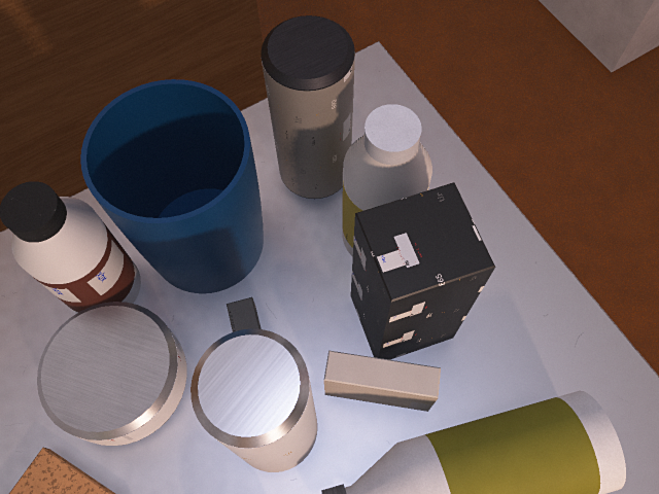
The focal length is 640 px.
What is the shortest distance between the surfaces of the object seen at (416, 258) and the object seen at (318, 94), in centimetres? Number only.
7.6
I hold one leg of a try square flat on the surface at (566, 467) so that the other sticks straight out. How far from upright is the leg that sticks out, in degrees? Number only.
20
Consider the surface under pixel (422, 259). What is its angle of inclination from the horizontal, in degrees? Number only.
0
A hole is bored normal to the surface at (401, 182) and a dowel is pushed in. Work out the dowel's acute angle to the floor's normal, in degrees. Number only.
64
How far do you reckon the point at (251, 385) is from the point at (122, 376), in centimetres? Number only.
13.7
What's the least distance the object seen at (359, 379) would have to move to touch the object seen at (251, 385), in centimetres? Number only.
1.1
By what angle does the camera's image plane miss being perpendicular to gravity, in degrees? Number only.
24
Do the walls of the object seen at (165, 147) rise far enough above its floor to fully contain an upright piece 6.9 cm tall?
yes
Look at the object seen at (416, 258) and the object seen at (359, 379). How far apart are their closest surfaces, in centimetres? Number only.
0.7
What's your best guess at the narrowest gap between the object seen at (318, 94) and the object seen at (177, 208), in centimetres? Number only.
2.4
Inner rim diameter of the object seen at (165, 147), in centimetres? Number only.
8.5
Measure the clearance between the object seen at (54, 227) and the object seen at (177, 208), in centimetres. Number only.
0.7
